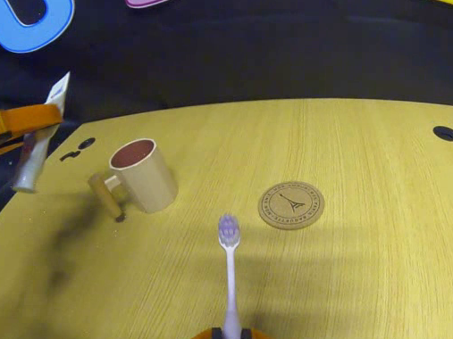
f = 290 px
Would turning the camera to the right make the beige cup @ 141,173 drift toward the edge of the frame?
Answer: Yes.
Pulling a blind down over this picture from the top, which disappears first: the beige cup @ 141,173 or the toothbrush @ 229,225?
Answer: The beige cup.
Would a robot that believes the beige cup @ 141,173 is further left than the toothbrush @ 229,225 in this view be mistaken?
Answer: No.
If the lens is focused on the beige cup @ 141,173, should I tell the photographer to turn the focus nearer or farther to sharpen the toothbrush @ 229,225?
Answer: Nearer.
Suppose someone stood far beyond both objects, looking straight back toward the camera. Which would be nearer to them, the beige cup @ 141,173 or the toothbrush @ 229,225?
Answer: The beige cup.
